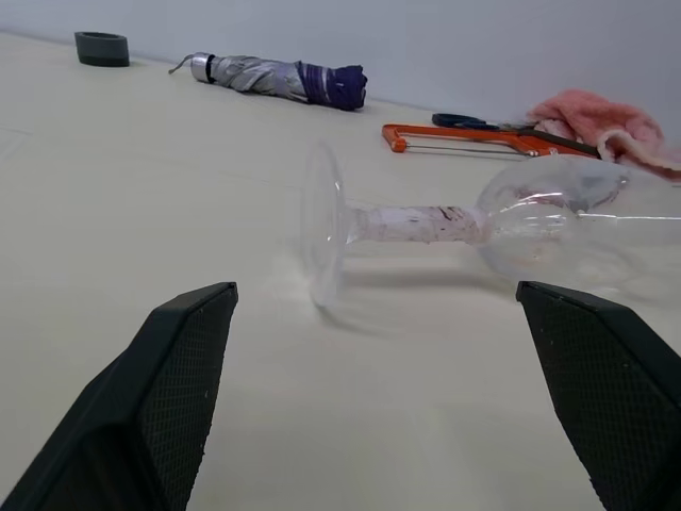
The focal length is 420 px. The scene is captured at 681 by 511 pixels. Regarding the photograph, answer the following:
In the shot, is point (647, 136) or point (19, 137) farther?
point (647, 136)

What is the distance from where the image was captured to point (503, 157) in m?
0.473

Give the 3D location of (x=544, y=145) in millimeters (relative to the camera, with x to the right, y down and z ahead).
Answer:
(253, -136, 503)

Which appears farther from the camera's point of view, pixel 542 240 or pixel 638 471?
pixel 542 240

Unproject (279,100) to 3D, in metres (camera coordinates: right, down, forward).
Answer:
(-0.073, -0.206, 0.548)

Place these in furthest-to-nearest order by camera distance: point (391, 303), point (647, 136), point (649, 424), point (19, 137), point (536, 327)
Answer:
point (647, 136)
point (19, 137)
point (391, 303)
point (536, 327)
point (649, 424)

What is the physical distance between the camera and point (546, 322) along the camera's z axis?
90 millimetres

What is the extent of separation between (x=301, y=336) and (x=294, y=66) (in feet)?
1.547

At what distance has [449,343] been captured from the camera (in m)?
0.174

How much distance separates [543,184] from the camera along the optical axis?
0.207 meters

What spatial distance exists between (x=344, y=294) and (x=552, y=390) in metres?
0.116

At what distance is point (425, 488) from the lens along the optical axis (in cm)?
11.4

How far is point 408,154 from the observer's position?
420 mm

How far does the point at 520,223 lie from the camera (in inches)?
8.18

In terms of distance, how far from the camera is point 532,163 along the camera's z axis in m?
0.212

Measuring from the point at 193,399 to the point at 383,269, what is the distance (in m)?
0.154

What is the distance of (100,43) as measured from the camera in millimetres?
567

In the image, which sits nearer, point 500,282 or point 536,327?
point 536,327

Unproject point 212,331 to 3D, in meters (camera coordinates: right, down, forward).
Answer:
(-0.025, 0.015, 0.085)

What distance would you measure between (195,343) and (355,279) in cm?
13.6

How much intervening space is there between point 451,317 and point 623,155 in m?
0.426

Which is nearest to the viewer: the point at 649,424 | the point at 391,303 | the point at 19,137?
the point at 649,424

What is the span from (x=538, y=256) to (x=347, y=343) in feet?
0.382
